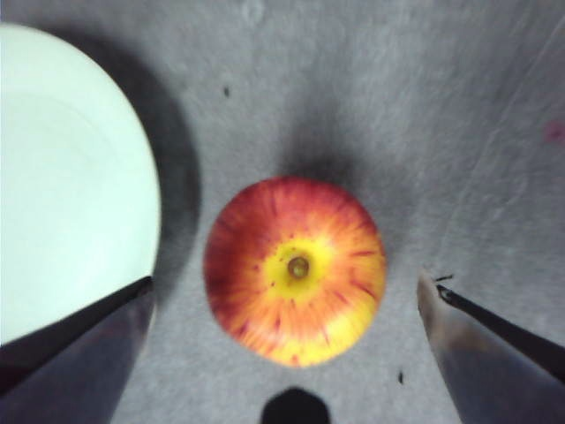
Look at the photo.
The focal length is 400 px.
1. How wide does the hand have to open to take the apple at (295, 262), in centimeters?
~6.5 cm
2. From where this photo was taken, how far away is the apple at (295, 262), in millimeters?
~139 mm
